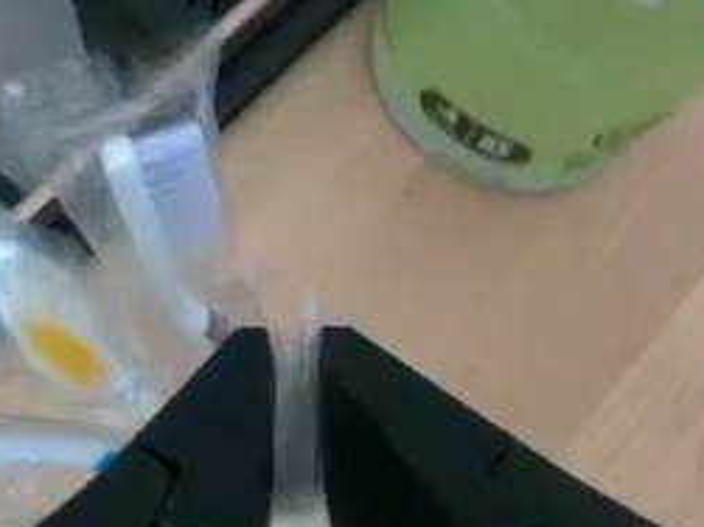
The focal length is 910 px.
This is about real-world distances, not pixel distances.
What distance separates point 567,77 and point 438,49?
0.04 m

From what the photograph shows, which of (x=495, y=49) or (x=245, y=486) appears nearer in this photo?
(x=245, y=486)

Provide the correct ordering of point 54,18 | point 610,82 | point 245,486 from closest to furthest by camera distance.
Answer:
point 245,486 < point 610,82 < point 54,18

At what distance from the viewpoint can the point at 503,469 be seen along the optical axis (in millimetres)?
74

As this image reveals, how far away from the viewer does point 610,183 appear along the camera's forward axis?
1.131ft

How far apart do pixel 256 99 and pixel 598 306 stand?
0.460ft

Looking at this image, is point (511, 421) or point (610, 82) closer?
point (610, 82)

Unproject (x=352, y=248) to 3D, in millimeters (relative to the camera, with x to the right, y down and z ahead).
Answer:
(-1, -6, 322)

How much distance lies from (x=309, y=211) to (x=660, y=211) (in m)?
0.13

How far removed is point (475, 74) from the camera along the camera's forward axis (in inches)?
10.77

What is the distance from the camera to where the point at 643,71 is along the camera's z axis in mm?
245

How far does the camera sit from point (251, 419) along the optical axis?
0.08 metres

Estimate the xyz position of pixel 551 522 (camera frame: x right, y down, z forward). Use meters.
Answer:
(0.013, 0.018, 0.066)

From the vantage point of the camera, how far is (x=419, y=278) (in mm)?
324

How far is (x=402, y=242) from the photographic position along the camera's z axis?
1.070 feet

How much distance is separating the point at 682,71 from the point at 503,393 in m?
0.12

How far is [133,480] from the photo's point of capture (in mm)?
68

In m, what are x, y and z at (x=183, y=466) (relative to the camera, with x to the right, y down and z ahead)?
(-0.013, 0.016, 0.071)

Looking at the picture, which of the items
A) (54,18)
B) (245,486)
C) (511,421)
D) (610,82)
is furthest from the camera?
(54,18)

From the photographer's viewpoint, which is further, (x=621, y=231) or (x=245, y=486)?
(x=621, y=231)

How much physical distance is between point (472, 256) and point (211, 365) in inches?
9.53

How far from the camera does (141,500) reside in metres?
0.07

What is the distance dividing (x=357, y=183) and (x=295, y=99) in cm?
3.9
